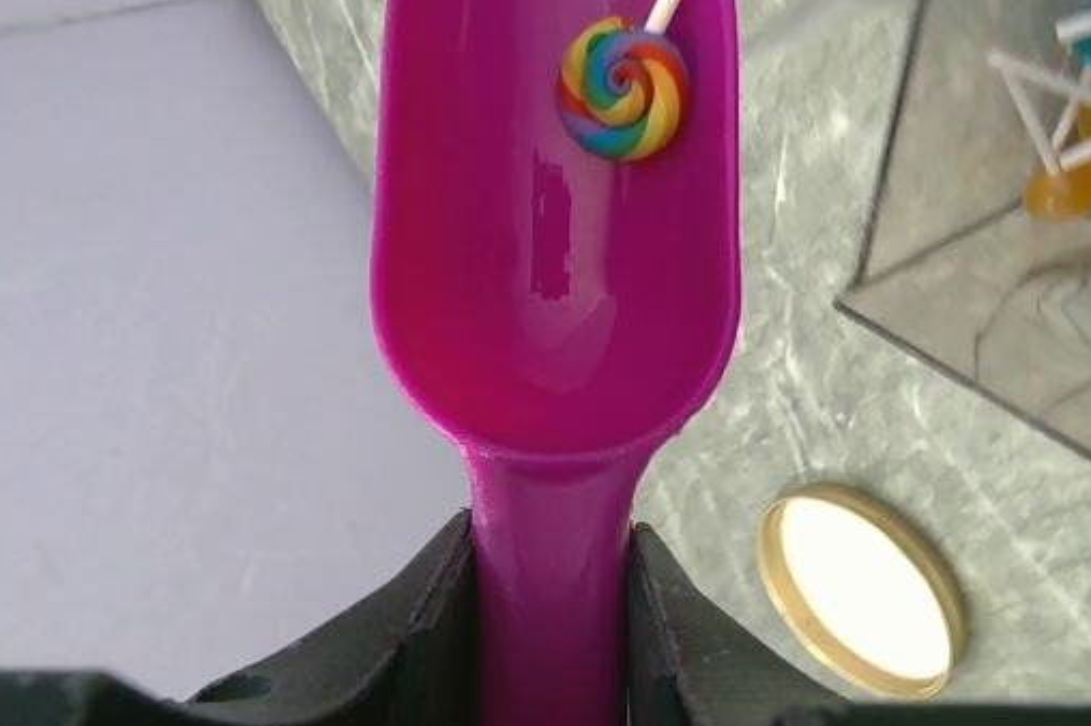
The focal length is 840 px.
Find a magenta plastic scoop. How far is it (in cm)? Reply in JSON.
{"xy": [557, 284], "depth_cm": 14.8}
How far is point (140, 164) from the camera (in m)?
0.525
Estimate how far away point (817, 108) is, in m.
0.229
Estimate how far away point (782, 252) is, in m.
0.264
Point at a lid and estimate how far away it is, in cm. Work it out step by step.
Location: (857, 581)
Edges: (775, 502), (948, 675)
Apparent span = √((948 − 775)² + (675 − 502)²) = 245 px
Actual span ≈ 8.5 cm
Distance from the camera = focal length × actual span ÷ apparent span = 840 × 8.5 ÷ 245 = 29.1 cm
